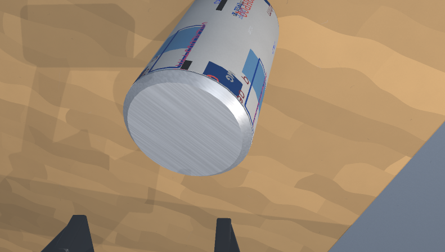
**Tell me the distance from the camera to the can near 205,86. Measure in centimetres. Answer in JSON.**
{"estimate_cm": 17.3}

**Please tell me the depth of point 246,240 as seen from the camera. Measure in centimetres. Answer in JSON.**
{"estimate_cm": 43.9}

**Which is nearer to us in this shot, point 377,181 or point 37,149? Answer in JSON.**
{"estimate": "point 377,181"}

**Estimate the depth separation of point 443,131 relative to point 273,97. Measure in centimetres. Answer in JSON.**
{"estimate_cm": 80.8}

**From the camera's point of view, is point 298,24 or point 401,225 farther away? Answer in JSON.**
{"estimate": "point 401,225"}

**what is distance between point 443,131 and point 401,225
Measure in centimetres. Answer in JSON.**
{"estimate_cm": 43.4}

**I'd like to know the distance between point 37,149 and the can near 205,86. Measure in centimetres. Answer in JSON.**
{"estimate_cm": 31.7}

